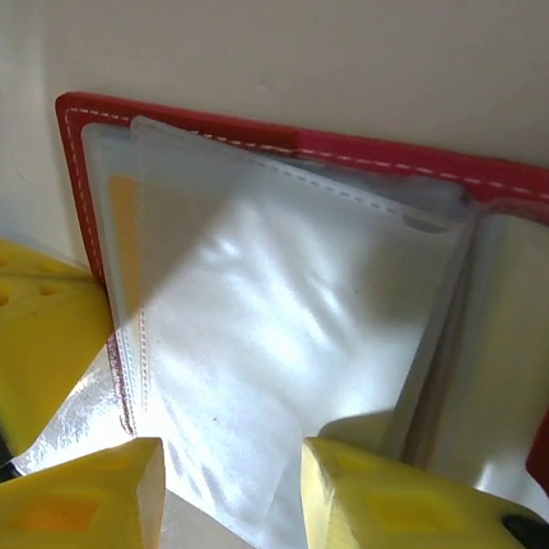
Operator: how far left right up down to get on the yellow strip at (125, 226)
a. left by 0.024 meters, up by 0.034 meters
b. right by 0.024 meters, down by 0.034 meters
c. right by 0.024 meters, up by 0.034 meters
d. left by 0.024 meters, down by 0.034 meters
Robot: a
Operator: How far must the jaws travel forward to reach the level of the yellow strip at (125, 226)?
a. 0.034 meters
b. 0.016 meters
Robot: a
